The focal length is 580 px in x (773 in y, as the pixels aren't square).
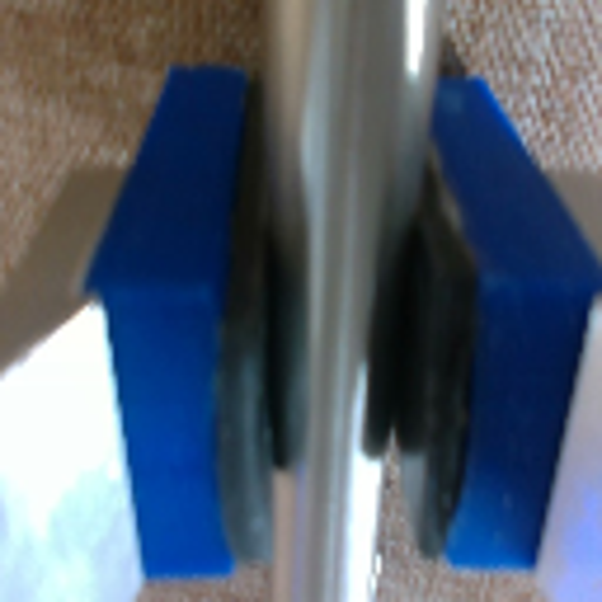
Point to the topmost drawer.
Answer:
[340, 284]

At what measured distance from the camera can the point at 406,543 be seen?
0.11 metres
